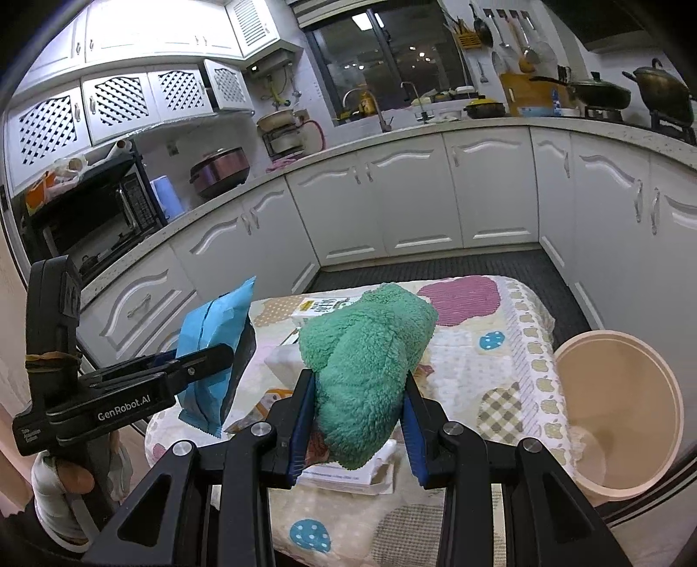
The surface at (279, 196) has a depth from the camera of 137 cm.
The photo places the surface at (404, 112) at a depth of 140 cm.
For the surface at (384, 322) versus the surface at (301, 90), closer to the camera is the surface at (384, 322).
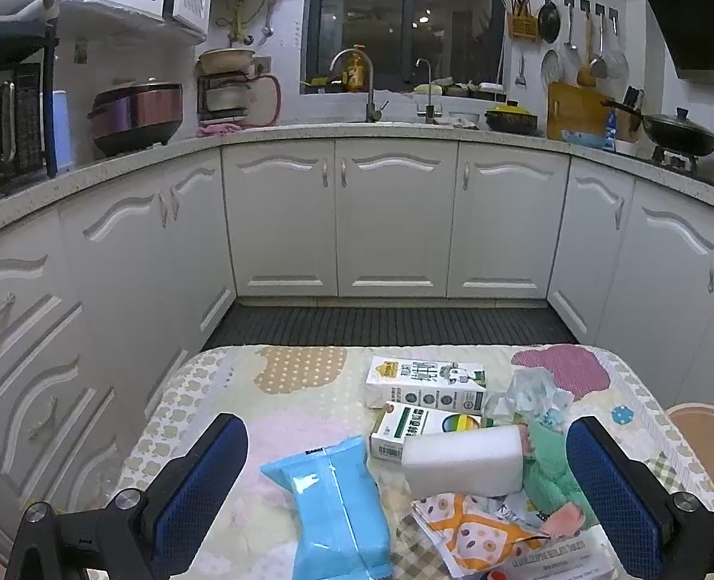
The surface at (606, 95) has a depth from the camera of 135 cm.
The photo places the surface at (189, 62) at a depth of 150 cm.
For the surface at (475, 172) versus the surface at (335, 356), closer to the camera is the surface at (335, 356).
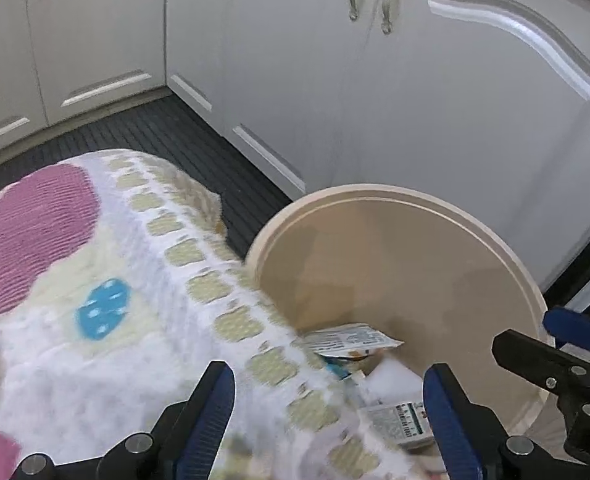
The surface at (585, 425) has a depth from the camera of 9 cm.
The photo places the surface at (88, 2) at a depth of 89 cm.
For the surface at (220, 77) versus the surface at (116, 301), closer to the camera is the surface at (116, 301).
